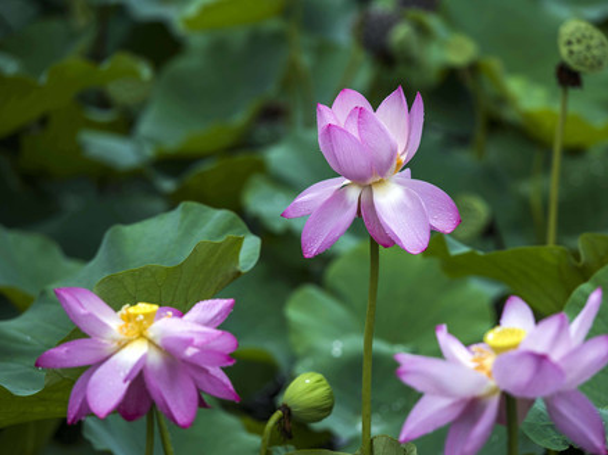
In the real scene, the green seed pod located at x=308, y=398 and the open lotus bloom located at x=510, y=372 are separated by 0.32 meters, point to point.
From the lens, the lotus seed pod located at x=583, y=46 is about 1.75 meters away.
In this image, the depth of the pink petal located at x=440, y=376 is roughly 1.08 meters.
The distance of the flower center located at x=504, y=339 from the lotus seed pod located at x=583, y=46 is about 0.74 meters.
The actual distance between point x=382, y=391 and the pink petal located at x=440, y=376 is close to 0.76 meters.
